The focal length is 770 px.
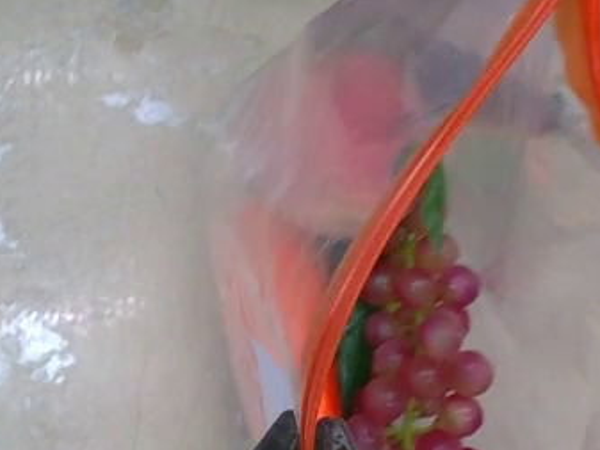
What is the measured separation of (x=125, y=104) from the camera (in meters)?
0.382

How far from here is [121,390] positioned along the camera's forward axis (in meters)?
0.359

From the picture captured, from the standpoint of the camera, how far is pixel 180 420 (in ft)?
1.178

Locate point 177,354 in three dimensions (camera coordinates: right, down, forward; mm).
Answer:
(-58, 62, 364)

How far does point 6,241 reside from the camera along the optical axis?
36.6cm

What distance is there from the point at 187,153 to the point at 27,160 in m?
0.074

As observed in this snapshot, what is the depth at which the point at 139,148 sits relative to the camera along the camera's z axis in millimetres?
379

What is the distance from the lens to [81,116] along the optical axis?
1.243 ft

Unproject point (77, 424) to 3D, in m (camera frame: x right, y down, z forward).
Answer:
(-0.102, 0.092, 0.355)

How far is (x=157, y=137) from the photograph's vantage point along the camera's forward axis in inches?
14.97

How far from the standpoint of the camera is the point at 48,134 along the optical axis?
37.6 cm

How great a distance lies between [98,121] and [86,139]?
0.010 m

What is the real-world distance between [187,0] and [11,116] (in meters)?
0.101

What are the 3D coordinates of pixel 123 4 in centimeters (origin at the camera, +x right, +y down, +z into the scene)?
(-8.4, -10.6, 39.0)

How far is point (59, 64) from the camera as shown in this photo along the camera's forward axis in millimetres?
382

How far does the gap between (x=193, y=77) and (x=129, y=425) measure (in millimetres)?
170
